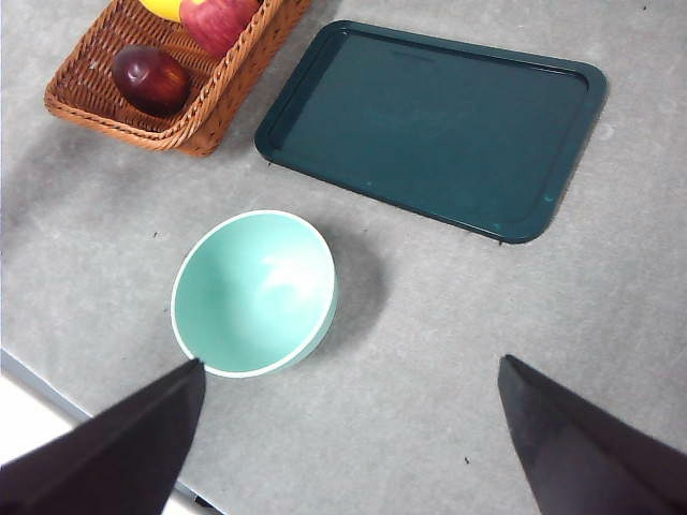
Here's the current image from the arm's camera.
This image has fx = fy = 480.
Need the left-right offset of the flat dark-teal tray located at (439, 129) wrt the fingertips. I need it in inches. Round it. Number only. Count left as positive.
-3
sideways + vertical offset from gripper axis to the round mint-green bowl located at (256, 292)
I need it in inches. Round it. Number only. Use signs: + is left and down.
[+3, +4]
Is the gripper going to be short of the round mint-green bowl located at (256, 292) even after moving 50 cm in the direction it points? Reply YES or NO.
NO
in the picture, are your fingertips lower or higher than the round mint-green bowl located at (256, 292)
lower
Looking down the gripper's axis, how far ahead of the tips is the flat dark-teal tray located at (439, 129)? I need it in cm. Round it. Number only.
31
